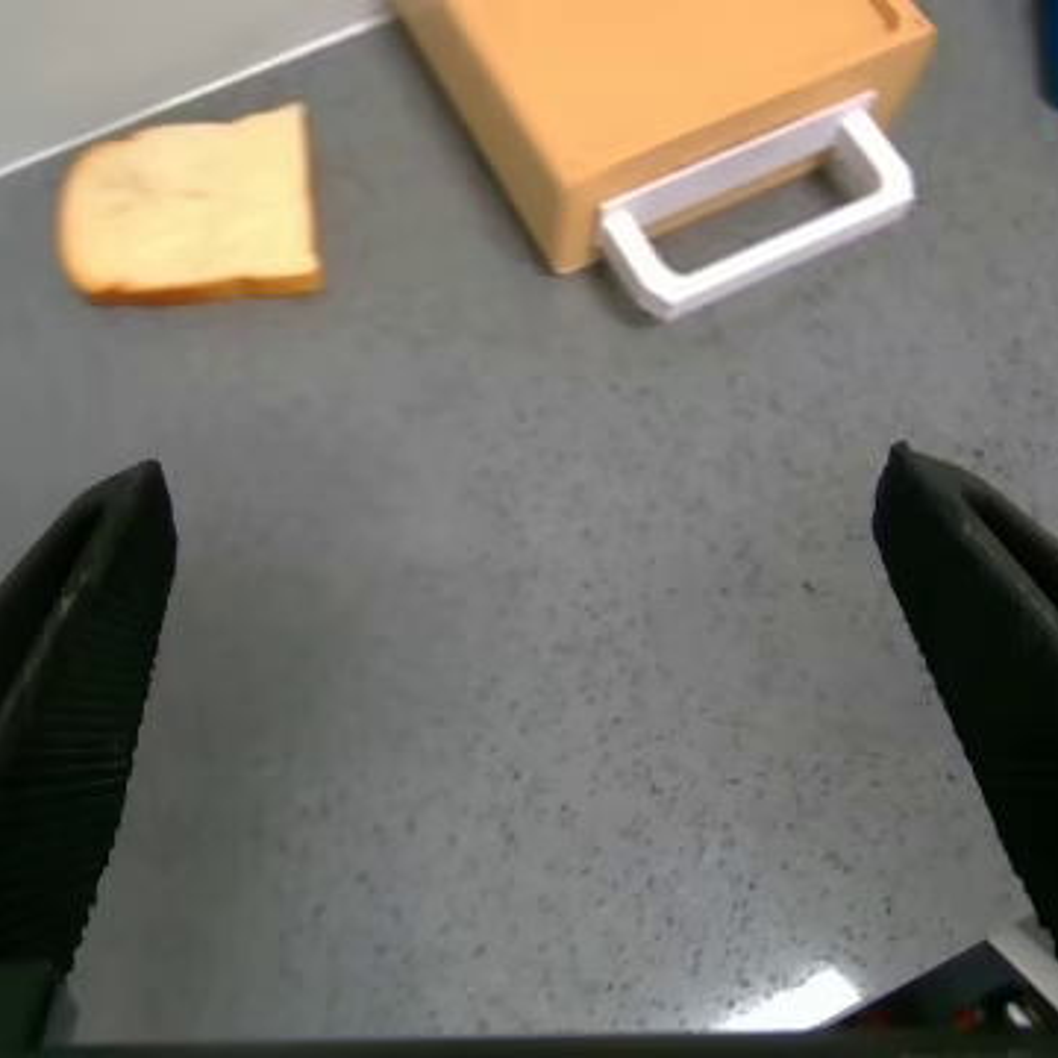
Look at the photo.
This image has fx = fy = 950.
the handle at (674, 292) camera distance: 44 cm
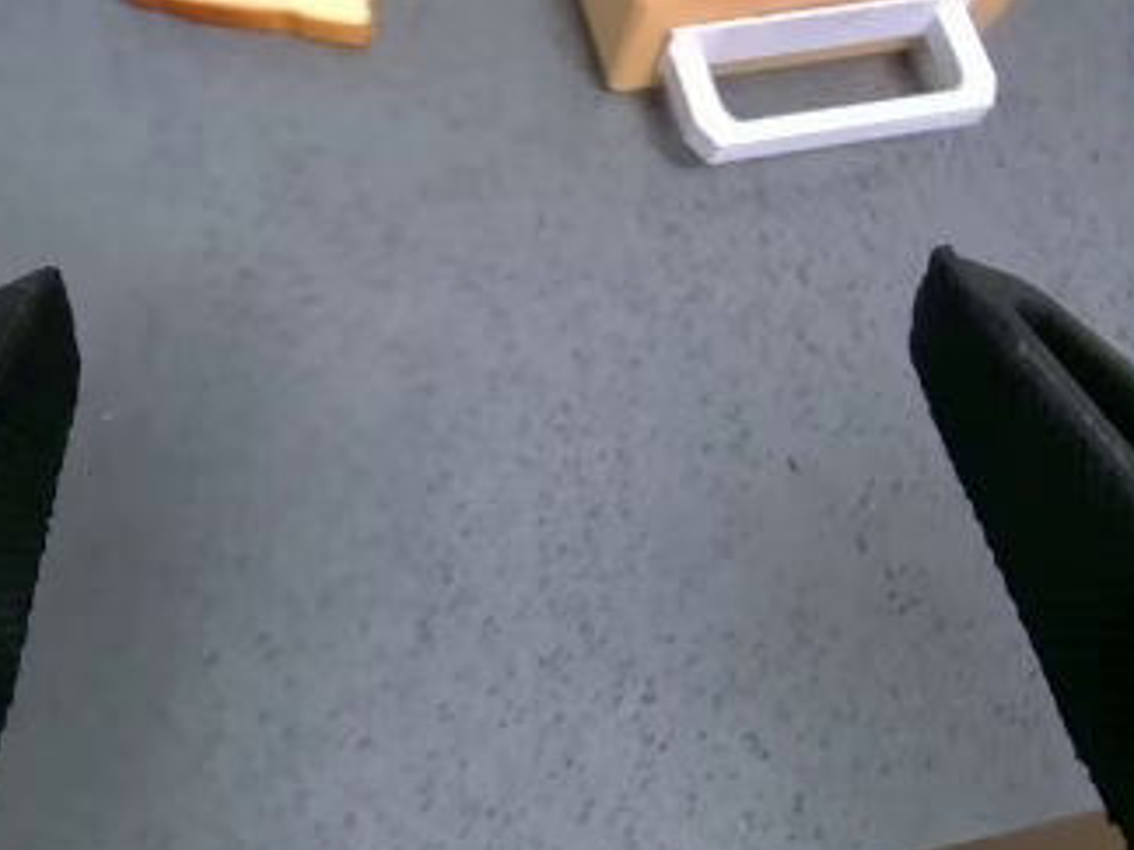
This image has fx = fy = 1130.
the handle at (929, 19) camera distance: 53 cm
